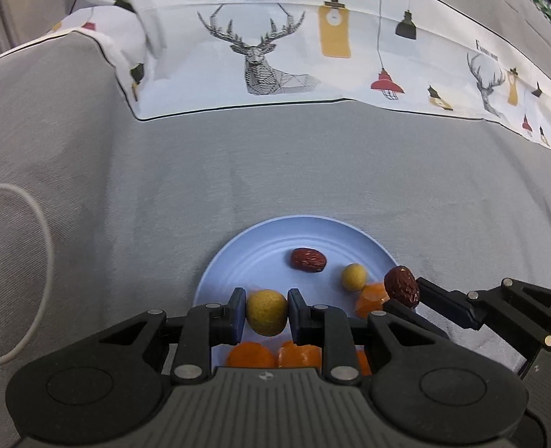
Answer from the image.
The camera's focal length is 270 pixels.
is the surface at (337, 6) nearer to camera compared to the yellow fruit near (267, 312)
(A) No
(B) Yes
(A) No
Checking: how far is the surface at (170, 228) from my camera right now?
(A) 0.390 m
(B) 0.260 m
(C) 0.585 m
(B) 0.260 m
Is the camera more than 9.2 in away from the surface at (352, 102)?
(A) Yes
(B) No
(A) Yes
